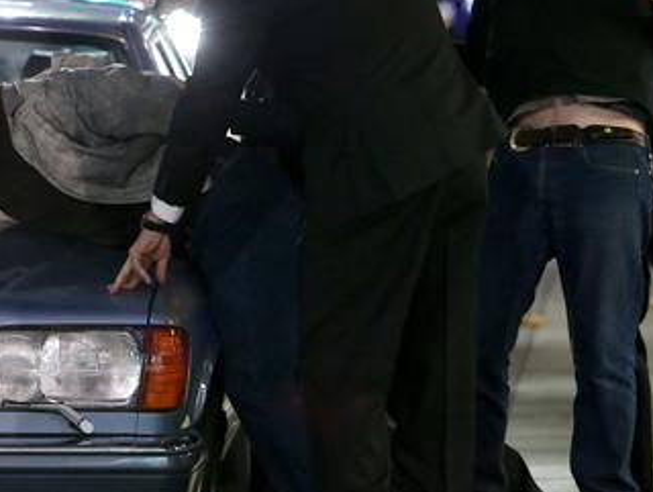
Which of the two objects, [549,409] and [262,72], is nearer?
[262,72]

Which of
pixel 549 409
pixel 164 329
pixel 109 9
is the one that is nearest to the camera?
pixel 164 329

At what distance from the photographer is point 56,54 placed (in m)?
17.6

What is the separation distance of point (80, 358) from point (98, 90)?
1805 millimetres

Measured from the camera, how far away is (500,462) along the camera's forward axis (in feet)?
55.0

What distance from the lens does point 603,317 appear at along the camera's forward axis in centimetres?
1589

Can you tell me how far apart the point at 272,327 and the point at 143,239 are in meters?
0.63

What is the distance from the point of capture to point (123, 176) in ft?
53.3

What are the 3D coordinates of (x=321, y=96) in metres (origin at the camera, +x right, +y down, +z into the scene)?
(-0.01, -0.36, 15.01)

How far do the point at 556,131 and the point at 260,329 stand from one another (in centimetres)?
97

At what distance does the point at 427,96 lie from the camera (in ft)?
49.4

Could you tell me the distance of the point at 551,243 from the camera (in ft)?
53.0

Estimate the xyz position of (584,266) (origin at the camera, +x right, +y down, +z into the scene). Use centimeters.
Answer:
(65, 5, 1585)

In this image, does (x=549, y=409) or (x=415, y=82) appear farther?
(x=549, y=409)

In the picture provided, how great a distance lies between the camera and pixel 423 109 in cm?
1502

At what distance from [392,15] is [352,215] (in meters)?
0.50

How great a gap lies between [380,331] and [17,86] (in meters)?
1.72

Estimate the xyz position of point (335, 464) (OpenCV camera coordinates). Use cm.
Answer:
(2, 53, 1516)

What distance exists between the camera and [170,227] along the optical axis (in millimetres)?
15043

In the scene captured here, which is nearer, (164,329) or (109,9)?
(164,329)

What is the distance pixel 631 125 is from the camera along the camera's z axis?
15.9 meters

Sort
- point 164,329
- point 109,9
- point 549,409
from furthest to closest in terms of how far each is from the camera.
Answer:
point 549,409 > point 109,9 > point 164,329

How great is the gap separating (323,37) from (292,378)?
105cm
